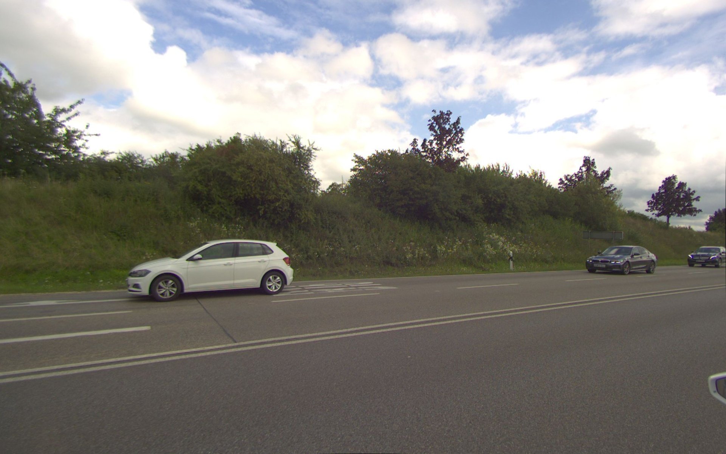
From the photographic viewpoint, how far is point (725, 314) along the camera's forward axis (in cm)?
740

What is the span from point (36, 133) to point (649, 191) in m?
62.6

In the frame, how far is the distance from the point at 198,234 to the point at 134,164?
937 centimetres

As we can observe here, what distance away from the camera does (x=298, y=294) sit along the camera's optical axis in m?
9.50

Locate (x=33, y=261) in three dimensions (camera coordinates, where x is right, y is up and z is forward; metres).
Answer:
(-10.93, -1.02, 12.27)

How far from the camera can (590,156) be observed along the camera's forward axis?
123 ft

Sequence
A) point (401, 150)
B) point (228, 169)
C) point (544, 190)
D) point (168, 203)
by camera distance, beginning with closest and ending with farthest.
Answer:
1. point (168, 203)
2. point (228, 169)
3. point (401, 150)
4. point (544, 190)

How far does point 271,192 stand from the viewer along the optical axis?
683 inches

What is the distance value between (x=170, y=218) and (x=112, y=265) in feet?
11.5

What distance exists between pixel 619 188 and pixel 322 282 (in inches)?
1320

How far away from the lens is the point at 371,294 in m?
9.40

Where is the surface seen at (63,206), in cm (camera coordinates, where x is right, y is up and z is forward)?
(-1198, 90, 1475)

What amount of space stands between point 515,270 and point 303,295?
12.3 metres

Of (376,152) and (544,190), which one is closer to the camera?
(376,152)

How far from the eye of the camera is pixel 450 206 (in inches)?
942

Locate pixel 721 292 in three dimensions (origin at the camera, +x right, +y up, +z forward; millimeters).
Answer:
(10271, -1749, 10755)

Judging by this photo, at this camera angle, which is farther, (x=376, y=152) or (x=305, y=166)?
(x=376, y=152)

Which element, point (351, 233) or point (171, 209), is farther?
point (351, 233)

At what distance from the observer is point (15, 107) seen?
18506 mm

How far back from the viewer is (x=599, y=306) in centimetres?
822

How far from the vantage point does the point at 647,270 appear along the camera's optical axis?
19748 millimetres

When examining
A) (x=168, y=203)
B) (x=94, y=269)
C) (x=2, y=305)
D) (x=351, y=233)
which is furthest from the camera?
(x=351, y=233)

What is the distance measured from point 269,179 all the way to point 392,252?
7.10m
